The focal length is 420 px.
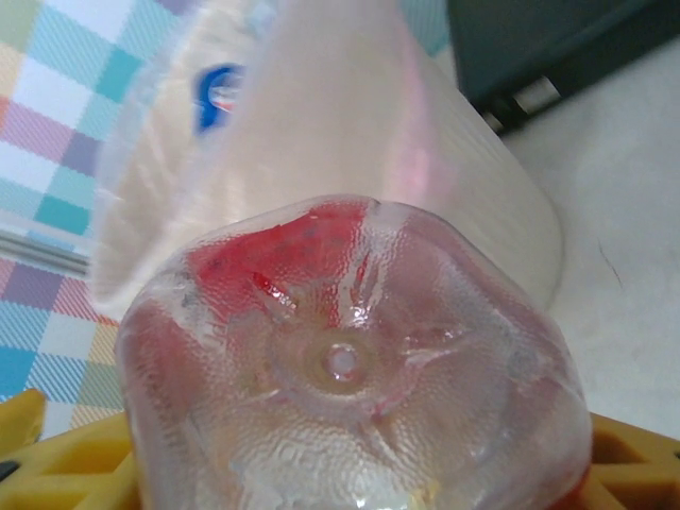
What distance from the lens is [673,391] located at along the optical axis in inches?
10.38

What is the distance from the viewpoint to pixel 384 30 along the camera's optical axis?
0.18 metres

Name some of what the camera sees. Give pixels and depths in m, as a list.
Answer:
- black case (553, 53): 0.350 m

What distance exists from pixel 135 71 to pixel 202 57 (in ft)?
1.04

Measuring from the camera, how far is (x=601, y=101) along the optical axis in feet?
1.22

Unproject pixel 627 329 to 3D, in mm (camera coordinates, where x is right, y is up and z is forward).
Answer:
(208, -52, 294)

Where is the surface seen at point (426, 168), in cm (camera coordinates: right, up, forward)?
(4.5, 4.3, 20.4)

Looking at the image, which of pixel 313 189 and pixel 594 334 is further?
pixel 594 334

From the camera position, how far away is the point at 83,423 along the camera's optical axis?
78.0 cm

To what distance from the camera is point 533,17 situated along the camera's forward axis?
1.233ft

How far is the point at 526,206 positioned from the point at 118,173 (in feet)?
1.08

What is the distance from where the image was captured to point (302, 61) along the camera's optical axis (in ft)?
0.51

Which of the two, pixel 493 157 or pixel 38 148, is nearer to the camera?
pixel 493 157

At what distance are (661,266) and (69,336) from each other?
958 mm

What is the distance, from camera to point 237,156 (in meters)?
0.15

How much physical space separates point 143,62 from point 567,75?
0.54 metres

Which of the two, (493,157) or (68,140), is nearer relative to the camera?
(493,157)

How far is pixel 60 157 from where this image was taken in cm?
70.7
